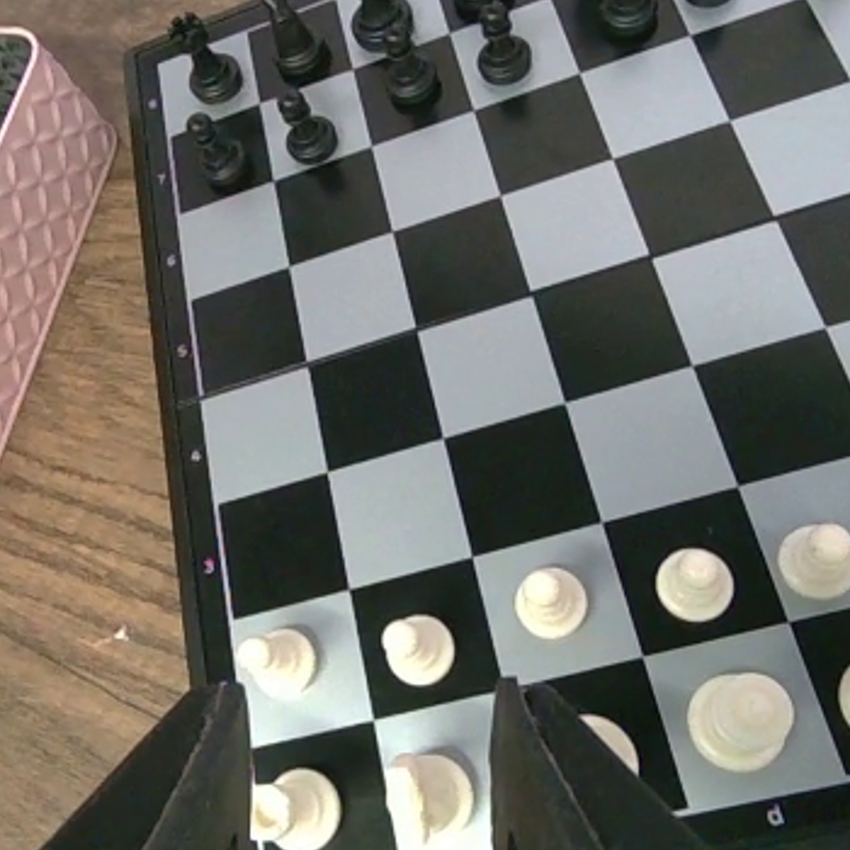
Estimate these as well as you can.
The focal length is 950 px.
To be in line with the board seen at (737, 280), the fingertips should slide 9 centimetres to the right.
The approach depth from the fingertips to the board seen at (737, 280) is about 15 centimetres.
